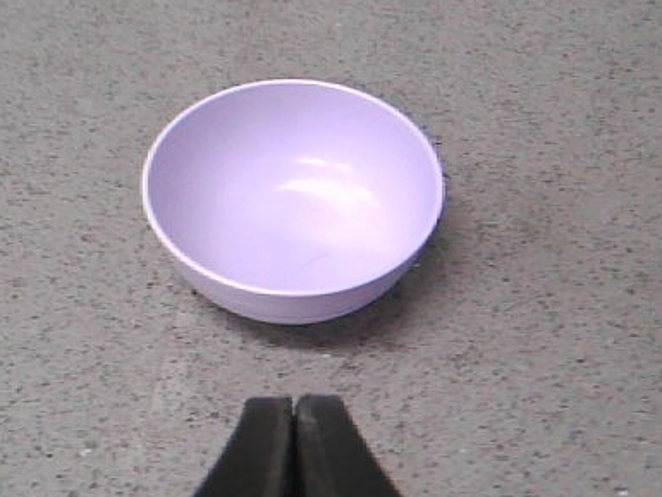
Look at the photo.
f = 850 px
the bowl at (291, 191) forward distance from tips along the gripper's pointing direction: 31.0 centimeters
